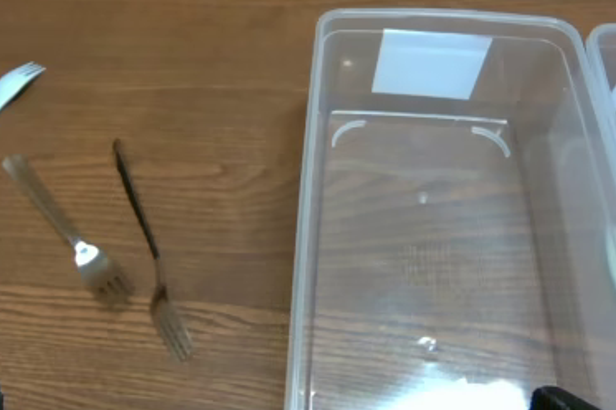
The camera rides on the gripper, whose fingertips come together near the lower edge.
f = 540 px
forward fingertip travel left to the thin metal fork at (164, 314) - 9.3in
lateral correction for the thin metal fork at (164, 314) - left
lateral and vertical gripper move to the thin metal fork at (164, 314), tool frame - left: 2.8in and down: 6.2in
